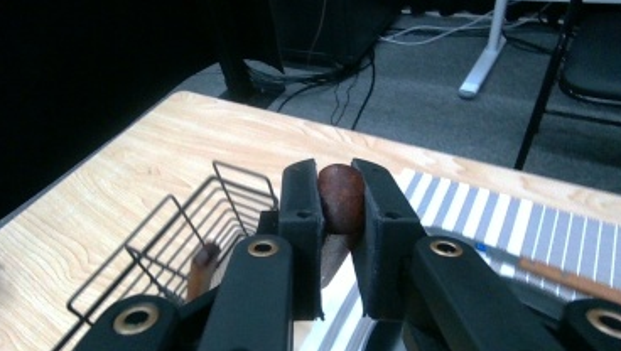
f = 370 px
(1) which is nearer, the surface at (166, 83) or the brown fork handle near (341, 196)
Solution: the brown fork handle near (341, 196)
